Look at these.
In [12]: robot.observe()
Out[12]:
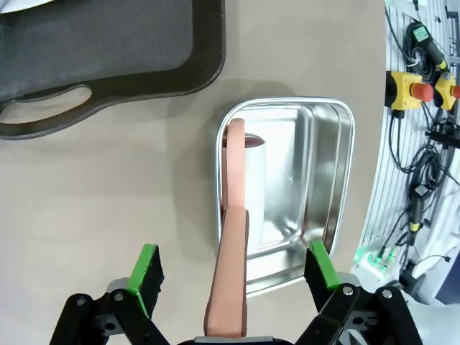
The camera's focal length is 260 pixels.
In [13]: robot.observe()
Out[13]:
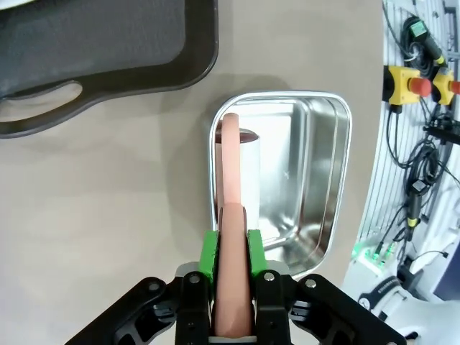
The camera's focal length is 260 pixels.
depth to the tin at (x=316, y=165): 0.257 m
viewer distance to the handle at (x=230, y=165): 0.163 m
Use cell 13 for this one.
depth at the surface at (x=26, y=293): 0.212 m
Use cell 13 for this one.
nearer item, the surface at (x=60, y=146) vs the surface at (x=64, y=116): the surface at (x=64, y=116)
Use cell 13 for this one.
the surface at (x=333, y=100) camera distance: 0.198 m
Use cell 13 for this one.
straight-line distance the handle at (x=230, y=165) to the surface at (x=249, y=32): 0.127 m
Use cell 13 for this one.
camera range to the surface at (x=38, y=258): 0.207 m
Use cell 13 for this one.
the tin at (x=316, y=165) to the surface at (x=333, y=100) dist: 0.079 m
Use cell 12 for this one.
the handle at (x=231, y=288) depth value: 0.118 m
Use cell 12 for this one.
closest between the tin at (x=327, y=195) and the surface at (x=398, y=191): the tin at (x=327, y=195)
